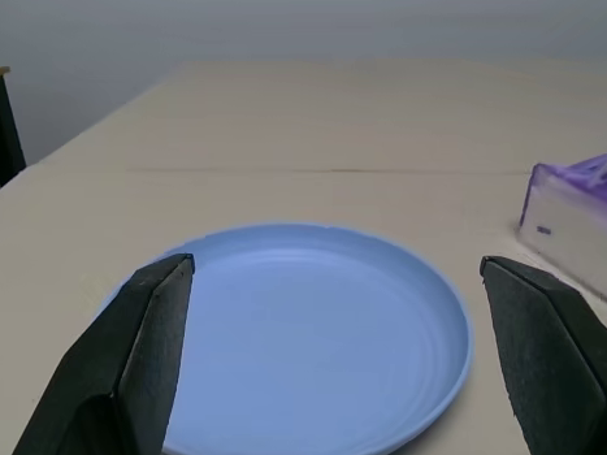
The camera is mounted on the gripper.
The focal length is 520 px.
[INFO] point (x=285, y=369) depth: 9.9 in.
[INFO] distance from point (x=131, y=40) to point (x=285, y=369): 56.4 in.
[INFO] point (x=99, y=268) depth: 13.7 in.
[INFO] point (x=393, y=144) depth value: 22.1 in.
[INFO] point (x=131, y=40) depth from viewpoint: 57.1 in.
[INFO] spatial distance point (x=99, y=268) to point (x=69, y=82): 54.8 in.
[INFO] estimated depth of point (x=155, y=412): 3.6 in.
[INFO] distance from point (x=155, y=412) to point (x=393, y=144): 19.7 in.
